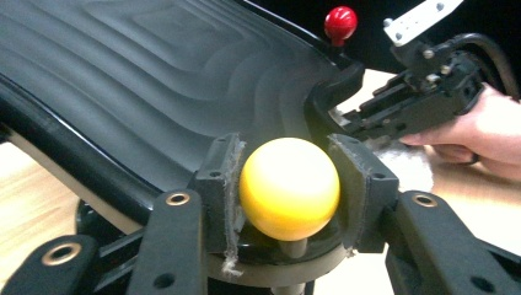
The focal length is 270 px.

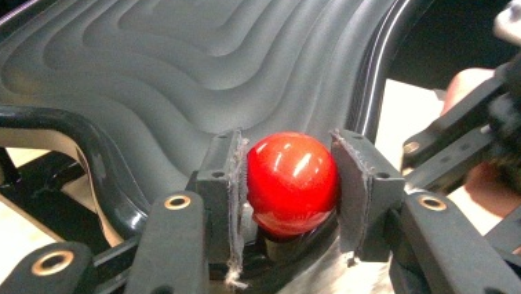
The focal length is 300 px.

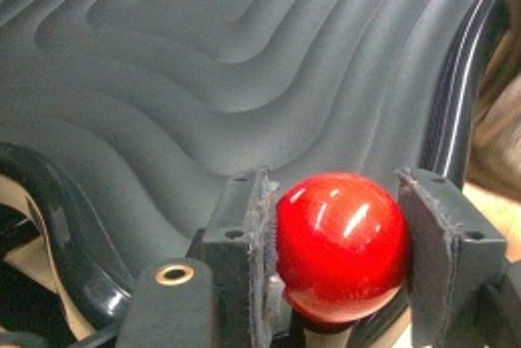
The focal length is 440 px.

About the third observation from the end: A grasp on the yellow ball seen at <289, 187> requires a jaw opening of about 34 millimetres.
